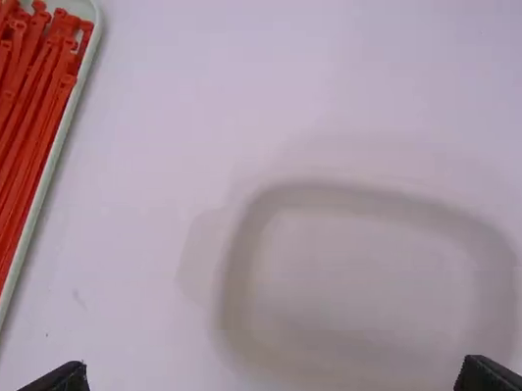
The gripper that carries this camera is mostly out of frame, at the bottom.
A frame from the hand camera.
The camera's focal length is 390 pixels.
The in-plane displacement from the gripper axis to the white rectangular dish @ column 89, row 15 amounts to 15.9 centimetres left and 10.4 centimetres up.
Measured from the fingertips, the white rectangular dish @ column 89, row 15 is 36.2 centimetres away.
